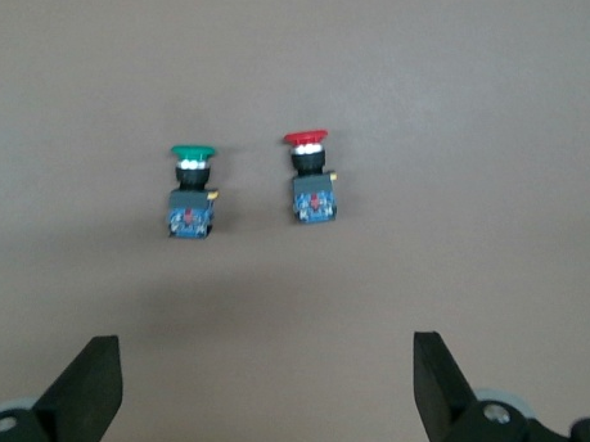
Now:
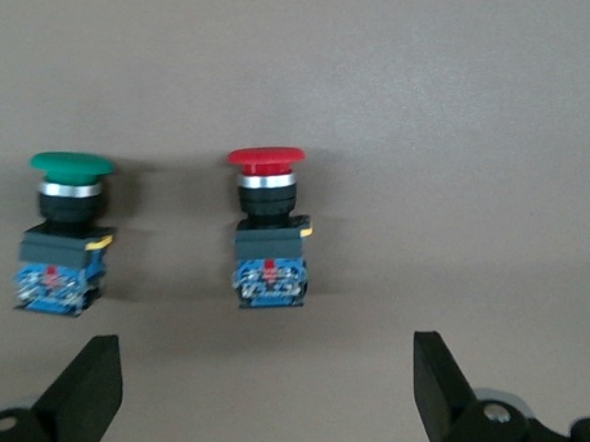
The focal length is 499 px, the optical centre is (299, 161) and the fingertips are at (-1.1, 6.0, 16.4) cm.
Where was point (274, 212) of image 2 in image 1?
[313, 167]
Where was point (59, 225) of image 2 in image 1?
[190, 185]
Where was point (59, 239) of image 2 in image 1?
[191, 193]
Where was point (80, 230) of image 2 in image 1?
[201, 188]
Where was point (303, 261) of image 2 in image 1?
[333, 194]
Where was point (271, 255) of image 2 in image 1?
[314, 191]
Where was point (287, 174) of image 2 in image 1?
[319, 144]
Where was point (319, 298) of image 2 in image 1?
[344, 219]
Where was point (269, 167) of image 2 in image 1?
[308, 142]
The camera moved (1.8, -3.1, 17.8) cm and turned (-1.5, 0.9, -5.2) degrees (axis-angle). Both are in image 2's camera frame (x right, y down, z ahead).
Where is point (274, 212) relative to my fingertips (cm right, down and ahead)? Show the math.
Same point in image 1: (313, 167)
Lens distortion: small
With the camera's turn undone = (313, 167) rotated by (1.5, -0.9, 5.2) degrees = (305, 155)
Parallax in y = 155 − 212 = -57 px
Pixels from centre = 155 − 161 = -6 px
Depth = (focal length × move down − pixels from centre × move ahead) / parallax = (499 × (-3.1) − (-6) × 17.8) / (-57) = (-1546.9 − (-106.8)) / (-57) = -1440.1 / (-57) = 25.3 cm
Right of the camera = (x − centre x) × depth / focal length = (274 − 299) × 25.3 / 499 = -1.3 cm
Down from the camera = (y − centre y) × depth / focal length = (212 − 161) × 25.3 / 499 = 2.6 cm
Offset = (right, down, depth) − fingertips = (-1.3, 2.6, 25.3) − (-1.1, 6.0, 16.4) = (-0.2, -3.4, 8.9) cm
Between the fingers? no
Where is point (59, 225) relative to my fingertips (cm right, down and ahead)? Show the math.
Same point in image 1: (190, 185)
Lens distortion: small
With the camera's turn undone = (190, 185) rotated by (1.5, -0.9, 5.2) degrees = (181, 162)
Parallax in x = 181 − 59 = 122 px
Pixels from centre = 181 − 299 = -118 px
Depth = (focal length × move right − pixels from centre × move ahead) / parallax = (499 × 1.8 − (-118) × 17.8) / 122 = (898.2 − (-2100.4)) / 122 = 2998.6 / 122 = 24.6 cm
Right of the camera = (x − centre x) × depth / focal length = (59 − 299) × 24.6 / 499 = -11.8 cm
Down from the camera = (y − centre y) × depth / focal length = (225 − 161) × 24.6 / 499 = 3.2 cm
Offset = (right, down, depth) − fingertips = (-11.8, 3.2, 24.6) − (-1.1, 6.0, 16.4) = (-10.7, -2.8, 8.2) cm
Between the fingers? no
